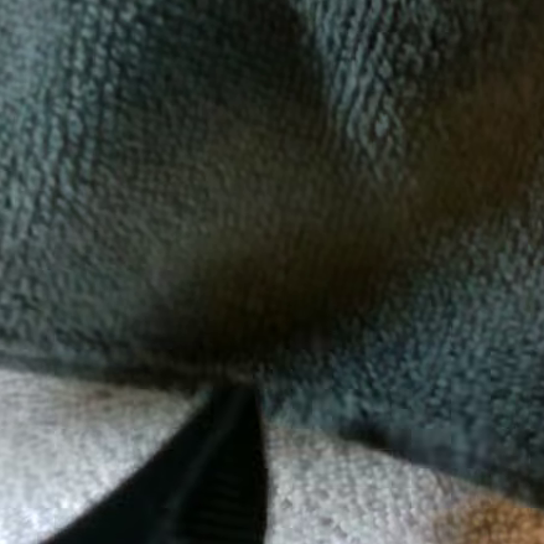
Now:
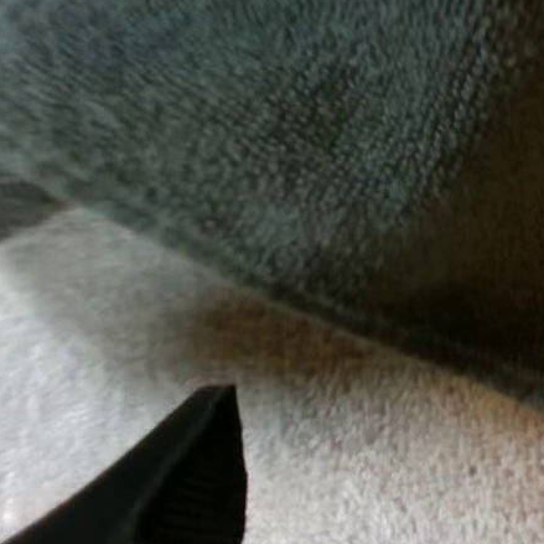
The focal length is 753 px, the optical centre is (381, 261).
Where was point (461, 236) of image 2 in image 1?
[153, 239]
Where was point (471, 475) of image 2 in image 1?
hidden
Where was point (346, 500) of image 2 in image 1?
out of view
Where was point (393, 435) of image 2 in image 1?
hidden
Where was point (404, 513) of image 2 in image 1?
out of view
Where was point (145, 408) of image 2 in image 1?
out of view
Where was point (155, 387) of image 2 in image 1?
out of view
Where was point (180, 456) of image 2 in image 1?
on the gripper
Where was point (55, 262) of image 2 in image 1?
out of view
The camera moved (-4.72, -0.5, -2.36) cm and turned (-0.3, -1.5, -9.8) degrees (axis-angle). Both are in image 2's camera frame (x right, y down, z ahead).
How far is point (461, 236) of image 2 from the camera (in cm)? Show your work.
Same point in image 1: (153, 239)
Lens distortion: small
Without the rotation = (153, 239) rotated by (0.3, 1.5, 9.8) degrees = (182, 199)
Parallax in x = 182 − 461 = -279 px
Pixels from centre = 182 − 381 = -199 px
Depth = (focal length × move right − pixels from centre × move ahead) / parallax = (753 × (-4.72) − (-199) × (-2.36)) / (-279) = (-3554.16 − 469.64) / (-279) = -4023.8 / (-279) = 14.4 cm
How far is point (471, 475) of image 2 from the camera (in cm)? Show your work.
Same point in image 1: hidden, so can't triangulate
Depth ≈ 16.7 cm
